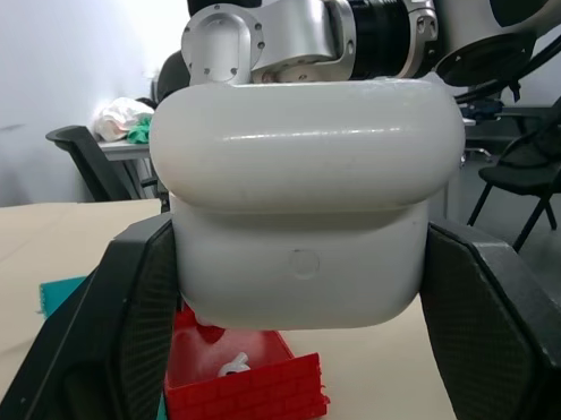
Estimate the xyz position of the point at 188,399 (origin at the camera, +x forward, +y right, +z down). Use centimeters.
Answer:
(21.7, -4.5, 9.2)

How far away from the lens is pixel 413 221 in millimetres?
85

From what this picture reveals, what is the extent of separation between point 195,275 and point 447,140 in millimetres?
53

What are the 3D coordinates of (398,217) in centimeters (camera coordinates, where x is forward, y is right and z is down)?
(8.3, 2.1, 0.1)

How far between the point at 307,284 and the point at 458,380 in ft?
0.100

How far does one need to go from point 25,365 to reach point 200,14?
265 mm

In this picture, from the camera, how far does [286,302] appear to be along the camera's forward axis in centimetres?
8.7

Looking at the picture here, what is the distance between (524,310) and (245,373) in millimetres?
183

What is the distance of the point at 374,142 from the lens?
0.074 metres

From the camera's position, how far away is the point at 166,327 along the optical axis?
0.267 feet

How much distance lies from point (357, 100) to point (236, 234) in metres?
0.033

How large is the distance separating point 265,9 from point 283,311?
24.0cm

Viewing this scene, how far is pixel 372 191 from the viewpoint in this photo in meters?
0.076

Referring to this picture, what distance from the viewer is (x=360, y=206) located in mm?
79

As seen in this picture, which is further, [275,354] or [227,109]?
[275,354]

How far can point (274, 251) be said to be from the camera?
0.275 feet

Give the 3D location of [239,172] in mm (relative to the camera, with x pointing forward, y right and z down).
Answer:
(75, -7, -6)

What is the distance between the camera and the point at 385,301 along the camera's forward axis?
0.088 metres

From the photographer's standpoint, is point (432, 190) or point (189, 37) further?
point (189, 37)

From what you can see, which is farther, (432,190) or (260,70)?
(260,70)

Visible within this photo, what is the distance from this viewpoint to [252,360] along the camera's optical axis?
0.287m
